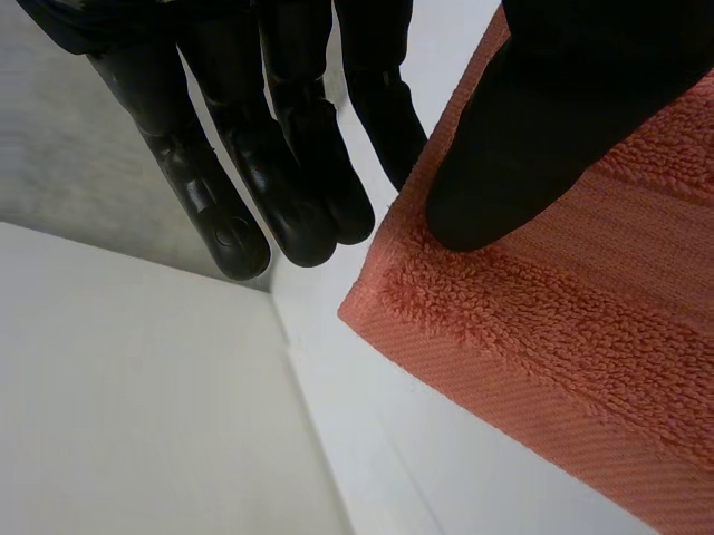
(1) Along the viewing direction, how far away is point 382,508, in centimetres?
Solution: 28 cm
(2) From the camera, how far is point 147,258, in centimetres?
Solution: 57 cm
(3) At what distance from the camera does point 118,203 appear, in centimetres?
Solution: 54 cm
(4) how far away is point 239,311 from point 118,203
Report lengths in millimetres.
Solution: 199 mm
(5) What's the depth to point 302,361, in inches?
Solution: 18 in
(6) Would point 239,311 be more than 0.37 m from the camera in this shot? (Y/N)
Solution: Y
